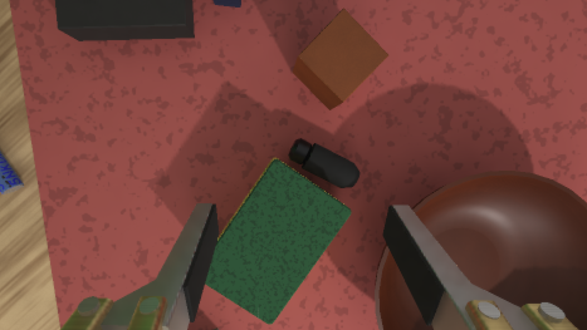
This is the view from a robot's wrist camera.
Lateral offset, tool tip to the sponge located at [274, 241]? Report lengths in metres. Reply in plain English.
To line the gripper up with the sponge located at [274, 241], it needs to move 0.012 m left.
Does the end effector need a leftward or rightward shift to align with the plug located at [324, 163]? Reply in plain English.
The lateral correction needed for the plug located at [324, 163] is to the right.
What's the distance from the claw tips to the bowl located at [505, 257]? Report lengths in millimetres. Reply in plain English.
From the end effector fingertips to the bowl located at [505, 257] it is 216 mm.
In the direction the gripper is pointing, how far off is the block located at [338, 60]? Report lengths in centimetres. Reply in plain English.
The fingertips would draw even with the block located at [338, 60] after a forward move of 9.7 cm.
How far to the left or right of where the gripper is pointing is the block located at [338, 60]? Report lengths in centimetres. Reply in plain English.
The sideways correction needed to align the end effector with the block located at [338, 60] is 2.8 cm right.
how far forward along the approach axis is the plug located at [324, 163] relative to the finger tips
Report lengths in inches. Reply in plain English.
Along the gripper's pointing direction, the plug located at [324, 163] lies ahead of the fingertips by 3.5 in.
